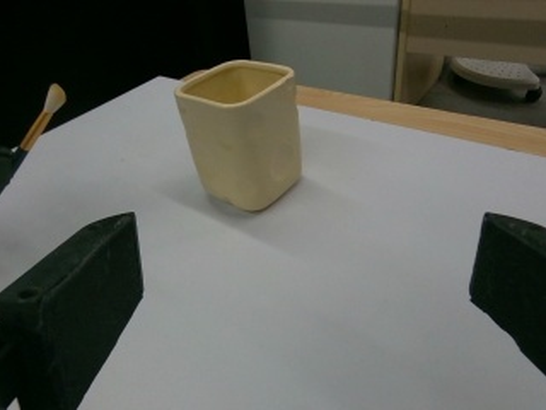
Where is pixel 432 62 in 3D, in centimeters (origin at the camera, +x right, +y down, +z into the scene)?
(73.1, -65.3, 169.1)

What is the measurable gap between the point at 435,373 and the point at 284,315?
0.322 feet

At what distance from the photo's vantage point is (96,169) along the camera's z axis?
1.424 feet

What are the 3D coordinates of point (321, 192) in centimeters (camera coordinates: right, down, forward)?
(4.6, -1.2, 35.3)

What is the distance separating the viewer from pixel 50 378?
0.060m

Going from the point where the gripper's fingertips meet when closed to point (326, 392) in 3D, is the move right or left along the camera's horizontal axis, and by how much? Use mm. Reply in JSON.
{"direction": "right", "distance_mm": 22}

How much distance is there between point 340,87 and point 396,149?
4.147ft

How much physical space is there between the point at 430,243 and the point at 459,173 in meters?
0.101

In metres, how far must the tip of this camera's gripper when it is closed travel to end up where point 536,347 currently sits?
0.063

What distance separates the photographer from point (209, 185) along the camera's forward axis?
35.0cm

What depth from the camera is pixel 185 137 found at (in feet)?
1.541

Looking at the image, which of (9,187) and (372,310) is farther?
(9,187)

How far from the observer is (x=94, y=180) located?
417 millimetres

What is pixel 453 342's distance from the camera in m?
0.226

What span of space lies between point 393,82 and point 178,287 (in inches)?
54.99

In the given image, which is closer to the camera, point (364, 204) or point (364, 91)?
point (364, 204)

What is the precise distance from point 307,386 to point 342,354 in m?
0.029

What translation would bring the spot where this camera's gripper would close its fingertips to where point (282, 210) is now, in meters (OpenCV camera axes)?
(0.000, -0.001, 0.227)

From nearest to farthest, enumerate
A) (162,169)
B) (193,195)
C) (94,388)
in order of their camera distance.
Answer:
(94,388), (193,195), (162,169)

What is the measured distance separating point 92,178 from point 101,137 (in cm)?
10.1

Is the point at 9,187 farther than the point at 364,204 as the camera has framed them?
Yes

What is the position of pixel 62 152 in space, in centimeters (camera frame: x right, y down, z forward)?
(-27.4, -6.8, 48.0)

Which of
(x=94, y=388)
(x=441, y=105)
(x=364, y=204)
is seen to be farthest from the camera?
(x=441, y=105)

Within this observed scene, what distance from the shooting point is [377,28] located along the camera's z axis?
1352mm

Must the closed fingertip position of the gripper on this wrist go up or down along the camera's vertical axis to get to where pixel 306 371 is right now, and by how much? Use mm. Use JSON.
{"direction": "down", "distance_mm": 94}

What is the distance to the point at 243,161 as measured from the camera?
29.7cm

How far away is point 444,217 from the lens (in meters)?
0.307
